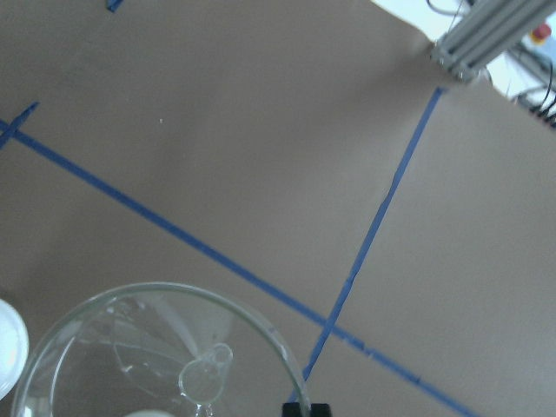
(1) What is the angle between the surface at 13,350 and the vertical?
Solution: 79°
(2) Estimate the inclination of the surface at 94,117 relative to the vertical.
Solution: 90°
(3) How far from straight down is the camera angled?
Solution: 16°
